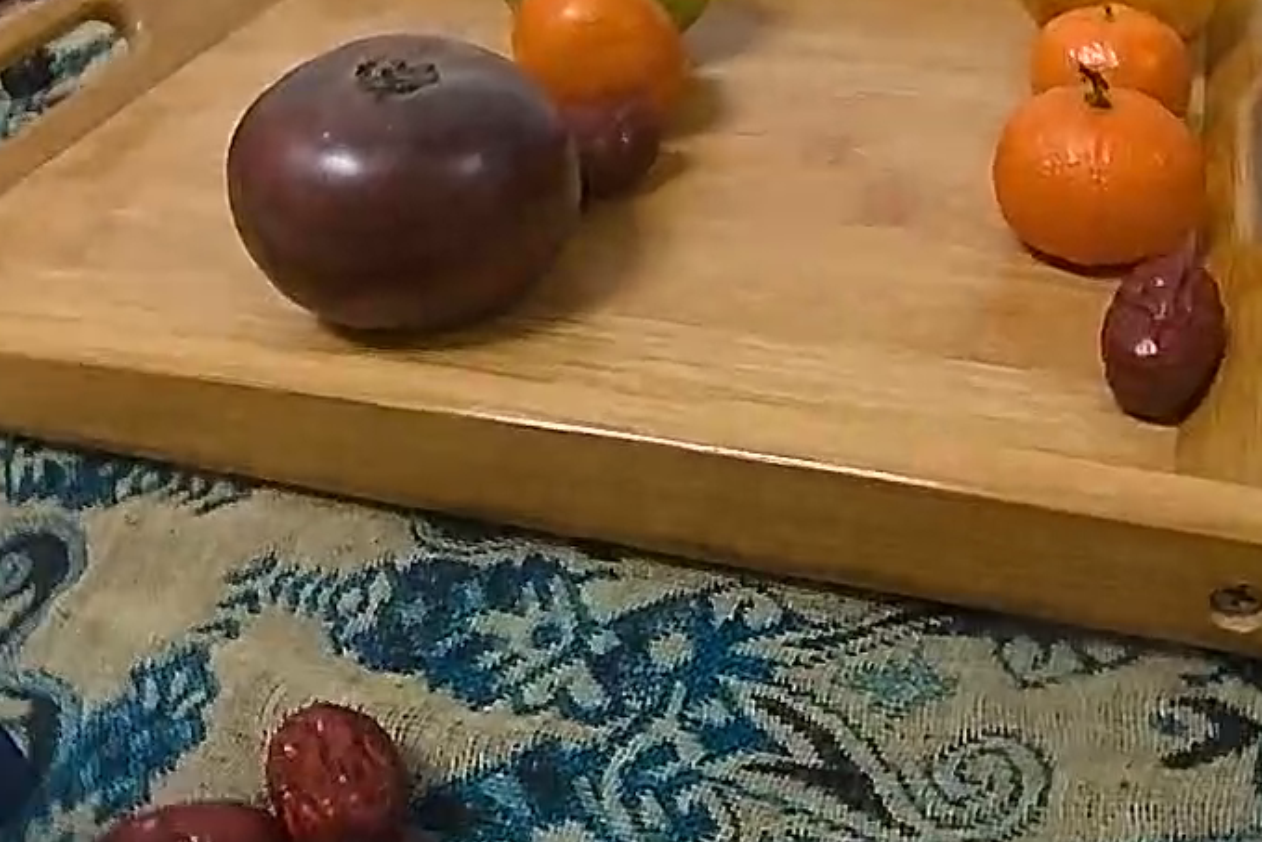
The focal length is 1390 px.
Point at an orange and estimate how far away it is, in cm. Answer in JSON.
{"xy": [1093, 166], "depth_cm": 24.0}
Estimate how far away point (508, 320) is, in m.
0.26
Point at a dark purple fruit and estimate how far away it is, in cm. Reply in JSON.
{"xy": [402, 173], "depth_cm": 23.4}
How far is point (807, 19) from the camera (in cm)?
36.8
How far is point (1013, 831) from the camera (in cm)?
17.6
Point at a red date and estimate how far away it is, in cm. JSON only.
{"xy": [329, 770], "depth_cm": 18.3}
